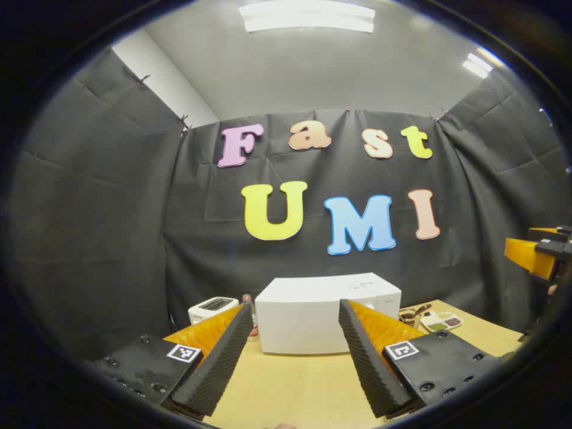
Q: I'd like the distance from the camera to the white toaster. (Unit: m) No need to be exact. Just the number.
A: 0.59
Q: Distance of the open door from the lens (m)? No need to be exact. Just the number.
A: not visible
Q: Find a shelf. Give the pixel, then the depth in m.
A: not in the image
